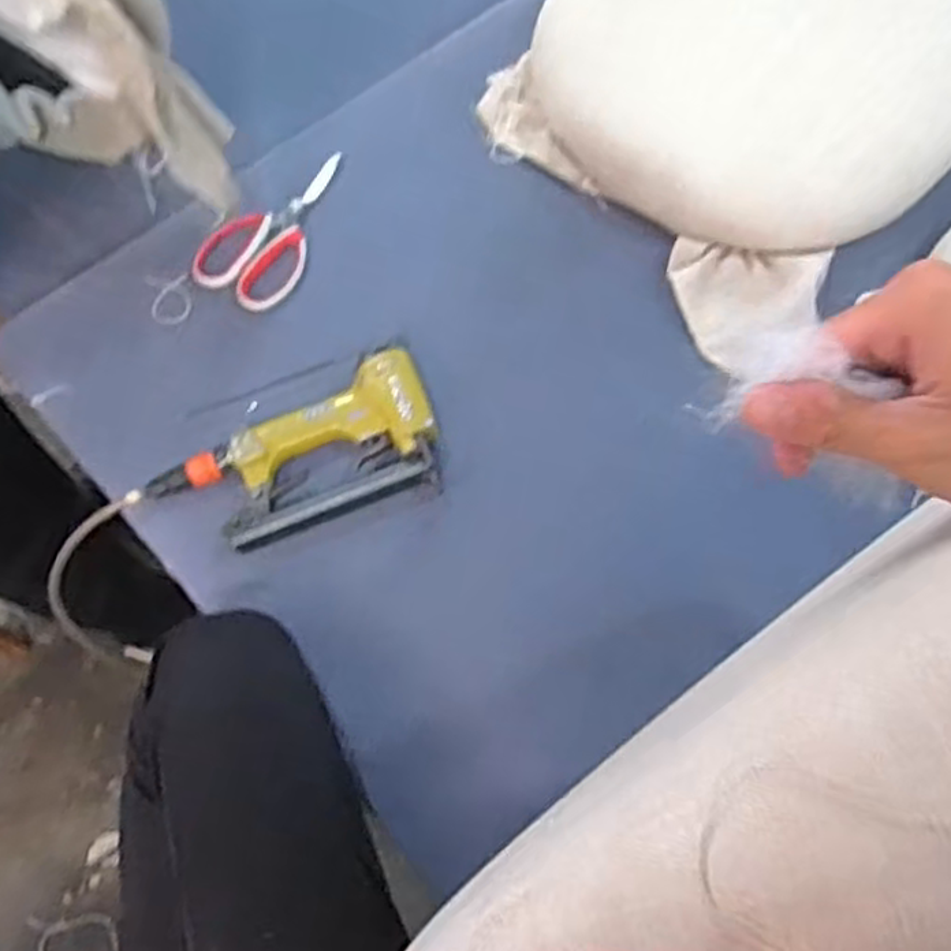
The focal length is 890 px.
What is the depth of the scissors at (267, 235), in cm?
86.9
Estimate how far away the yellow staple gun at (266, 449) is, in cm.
76.3
